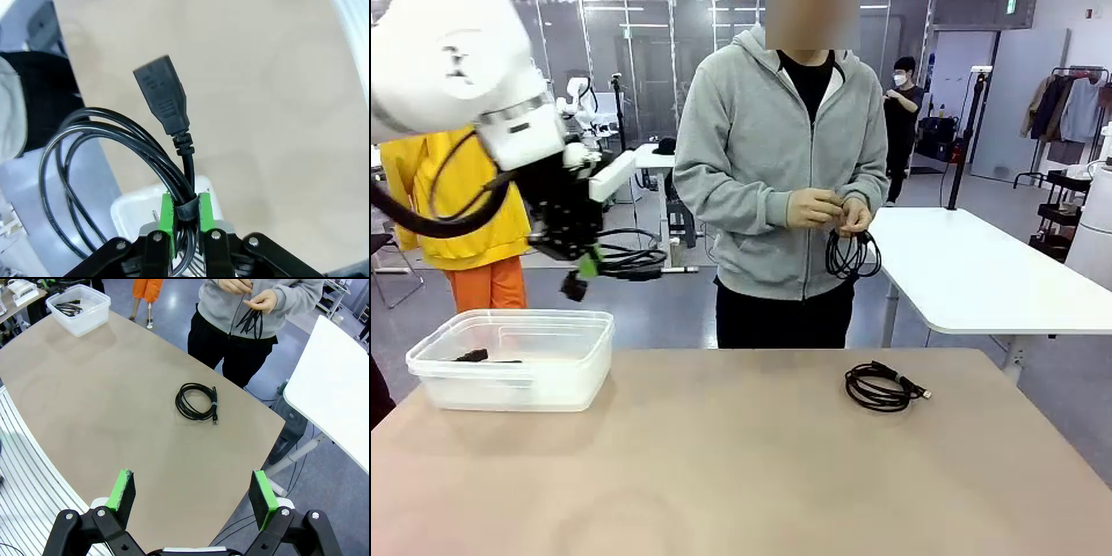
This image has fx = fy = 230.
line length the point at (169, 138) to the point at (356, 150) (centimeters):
39.8
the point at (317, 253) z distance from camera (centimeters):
45.4
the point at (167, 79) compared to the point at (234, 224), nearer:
point at (167, 79)
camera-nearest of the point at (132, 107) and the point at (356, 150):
point at (356, 150)
